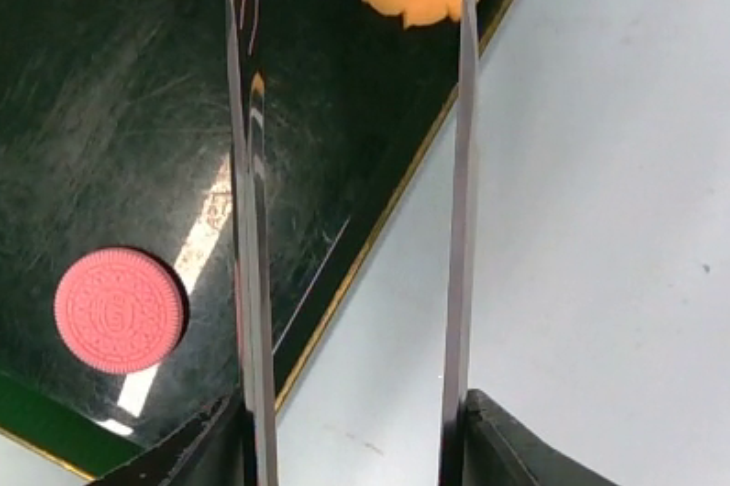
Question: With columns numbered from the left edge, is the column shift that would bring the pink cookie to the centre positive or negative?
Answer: Positive.

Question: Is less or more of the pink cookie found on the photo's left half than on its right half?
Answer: More.

